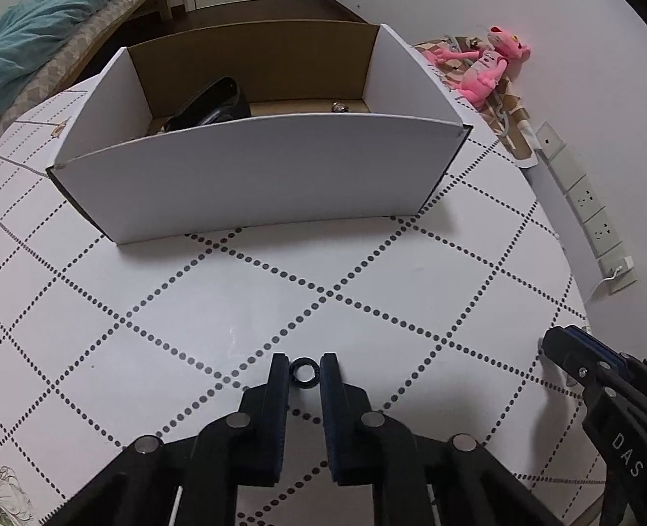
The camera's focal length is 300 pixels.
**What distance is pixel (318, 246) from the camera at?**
15.4cm.

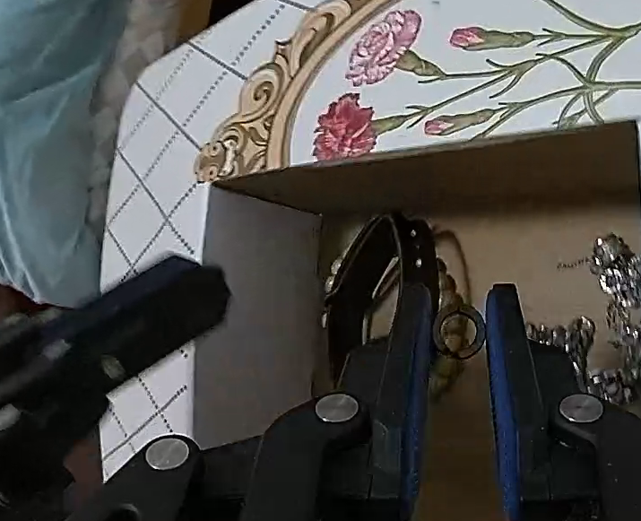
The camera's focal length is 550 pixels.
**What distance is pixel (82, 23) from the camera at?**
48.2cm.

